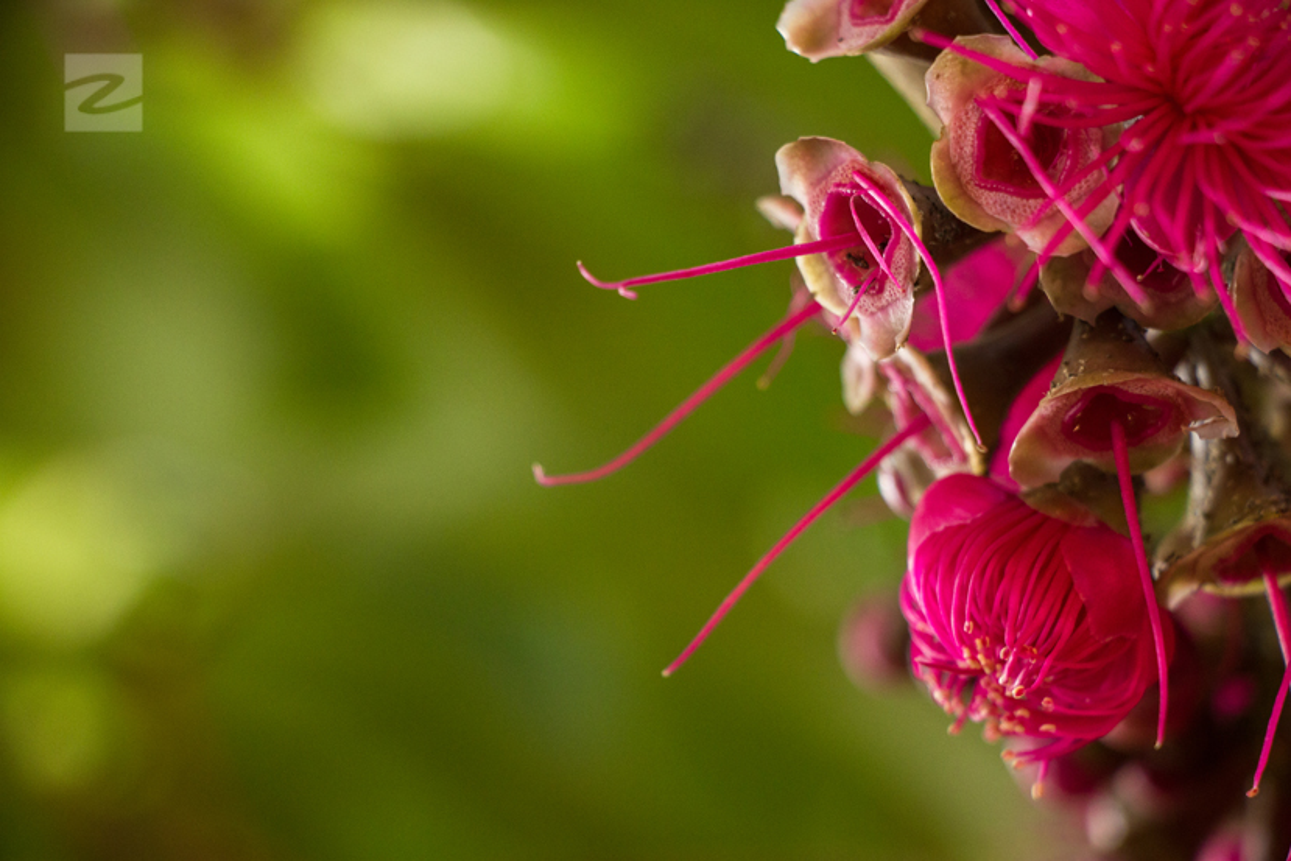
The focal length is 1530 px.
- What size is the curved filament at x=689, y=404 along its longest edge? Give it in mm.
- 32 mm, roughly.
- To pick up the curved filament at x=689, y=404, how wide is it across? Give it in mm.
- Something like 1 mm.
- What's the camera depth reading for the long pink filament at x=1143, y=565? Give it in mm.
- 132 mm.
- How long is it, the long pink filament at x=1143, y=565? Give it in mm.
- It's 28 mm long.
